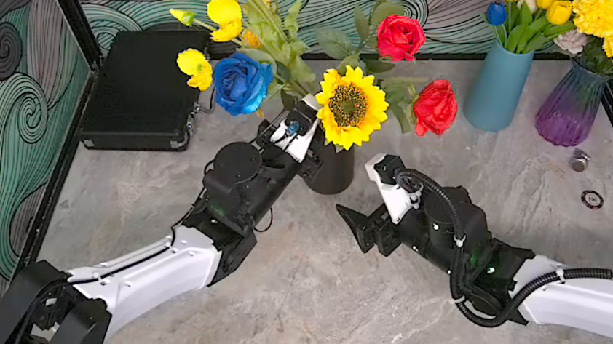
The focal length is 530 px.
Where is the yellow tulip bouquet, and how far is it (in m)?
(521, 20), 0.891 m
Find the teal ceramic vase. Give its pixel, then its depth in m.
(496, 94), 1.041 m
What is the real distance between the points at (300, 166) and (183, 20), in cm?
25.4
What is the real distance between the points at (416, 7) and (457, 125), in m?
0.282
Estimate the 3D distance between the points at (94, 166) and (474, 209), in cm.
76.0
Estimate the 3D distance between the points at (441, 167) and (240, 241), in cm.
52.6
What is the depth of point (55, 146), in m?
1.111
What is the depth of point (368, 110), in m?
0.642
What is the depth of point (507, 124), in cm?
110.4
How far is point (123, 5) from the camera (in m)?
1.170
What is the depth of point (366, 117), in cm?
64.2
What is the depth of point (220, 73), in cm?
60.1
